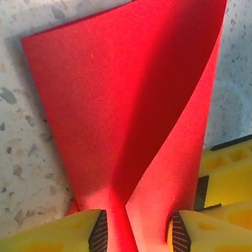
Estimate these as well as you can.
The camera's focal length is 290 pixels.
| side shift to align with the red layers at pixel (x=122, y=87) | 0.6 centimetres left. |
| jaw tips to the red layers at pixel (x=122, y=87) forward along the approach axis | 2.3 centimetres. |
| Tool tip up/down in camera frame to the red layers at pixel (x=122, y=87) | Up. |
